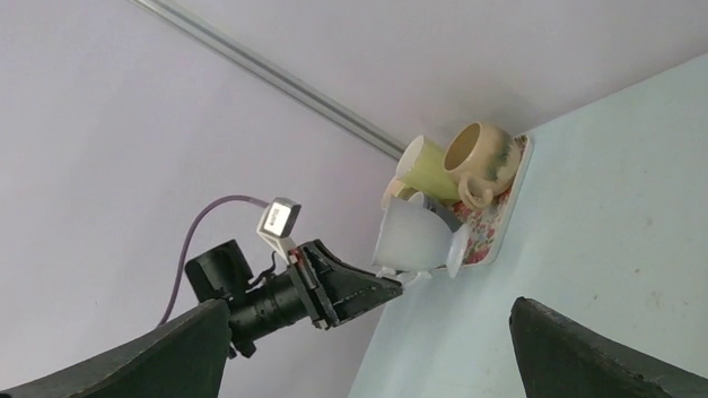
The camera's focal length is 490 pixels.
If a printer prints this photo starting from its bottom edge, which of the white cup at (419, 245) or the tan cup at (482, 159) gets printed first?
The white cup.
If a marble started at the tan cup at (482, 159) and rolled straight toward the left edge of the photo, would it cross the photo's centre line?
Yes.
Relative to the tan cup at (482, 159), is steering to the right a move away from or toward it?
Toward.
